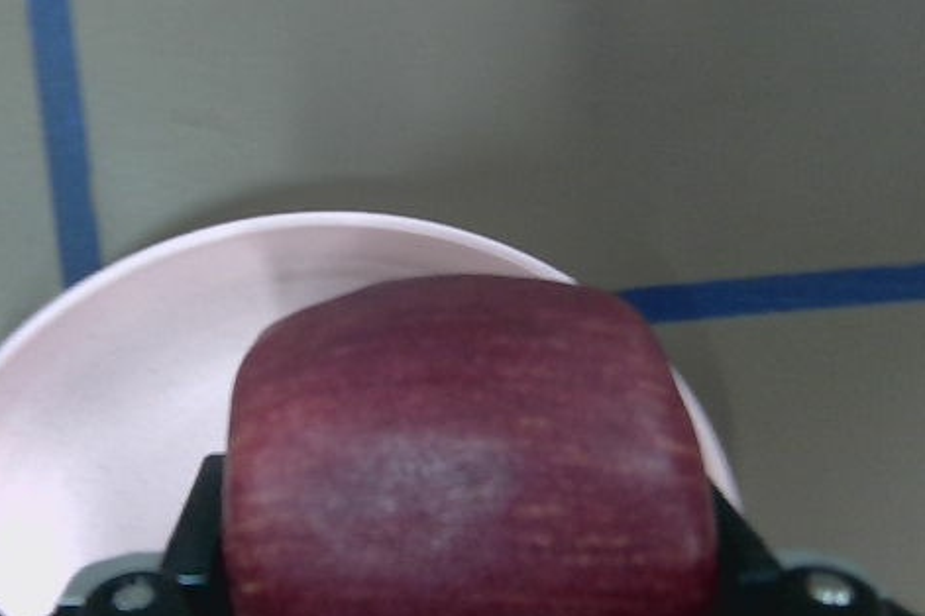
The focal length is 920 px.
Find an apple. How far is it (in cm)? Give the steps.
Position in the image: (470, 524)
Opposite edges: (224, 513), (711, 513)
Apparent span = 711 − 224 = 487 px
Real span ≈ 6.5 cm
Depth = focal length × real span / apparent span = 920 × 6.5 / 487 = 12.3 cm
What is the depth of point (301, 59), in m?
0.215
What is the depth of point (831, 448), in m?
0.243
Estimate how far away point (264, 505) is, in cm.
12.1
